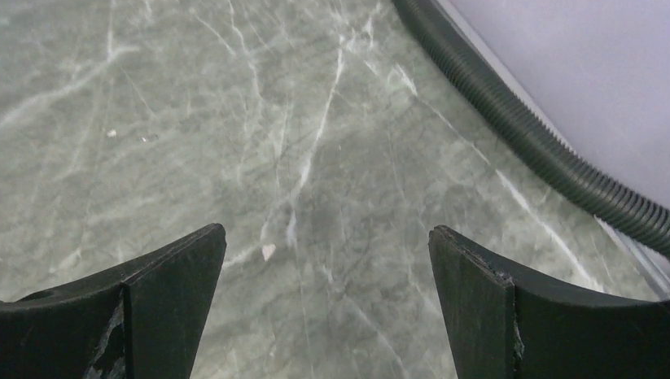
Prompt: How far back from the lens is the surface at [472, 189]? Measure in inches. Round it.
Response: about 9in

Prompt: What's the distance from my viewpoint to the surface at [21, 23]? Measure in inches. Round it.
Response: about 11in

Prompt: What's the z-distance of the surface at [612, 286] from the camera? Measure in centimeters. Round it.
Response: about 20cm

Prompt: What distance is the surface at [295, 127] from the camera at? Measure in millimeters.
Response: about 242mm

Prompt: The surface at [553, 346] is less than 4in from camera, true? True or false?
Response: true

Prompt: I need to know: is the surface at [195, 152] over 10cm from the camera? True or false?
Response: true

